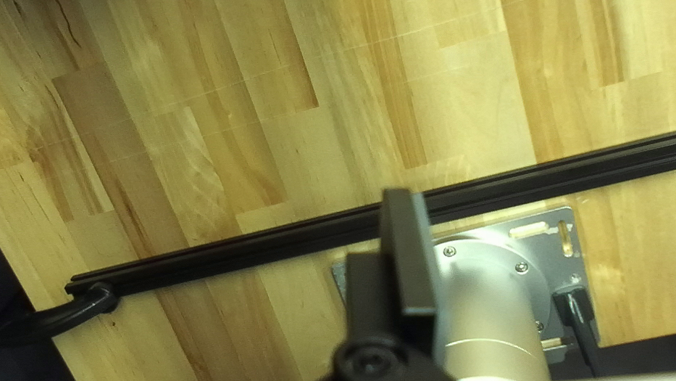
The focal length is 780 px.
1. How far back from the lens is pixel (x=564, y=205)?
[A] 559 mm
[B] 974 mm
[A] 559 mm
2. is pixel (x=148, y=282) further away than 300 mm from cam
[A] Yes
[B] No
[A] Yes
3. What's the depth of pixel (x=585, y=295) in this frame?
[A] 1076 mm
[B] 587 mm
[B] 587 mm
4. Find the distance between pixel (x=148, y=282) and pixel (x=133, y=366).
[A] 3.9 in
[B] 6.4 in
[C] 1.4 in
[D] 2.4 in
[A] 3.9 in
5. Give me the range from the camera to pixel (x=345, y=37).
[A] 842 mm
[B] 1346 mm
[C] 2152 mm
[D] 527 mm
[D] 527 mm
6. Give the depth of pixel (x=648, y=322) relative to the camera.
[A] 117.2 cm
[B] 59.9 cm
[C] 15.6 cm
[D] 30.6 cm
[B] 59.9 cm
